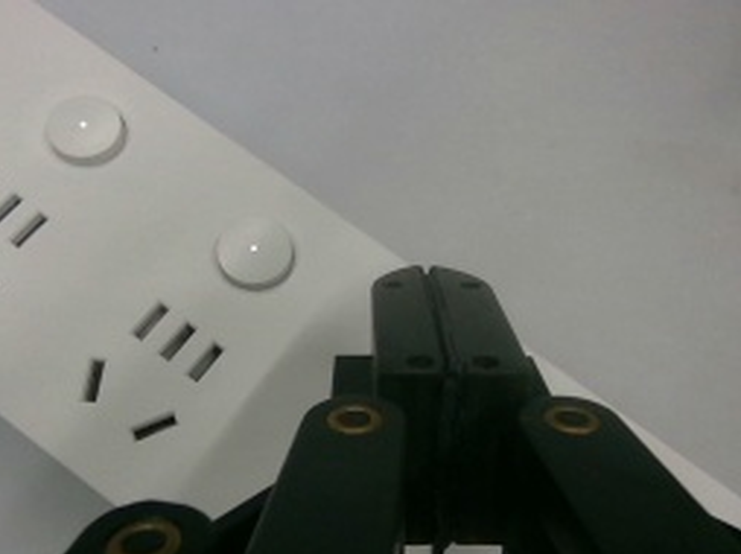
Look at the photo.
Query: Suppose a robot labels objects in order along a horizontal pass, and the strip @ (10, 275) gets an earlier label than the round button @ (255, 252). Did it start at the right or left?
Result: Left.
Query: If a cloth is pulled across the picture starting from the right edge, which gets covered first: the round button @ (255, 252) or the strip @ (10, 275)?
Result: The round button.
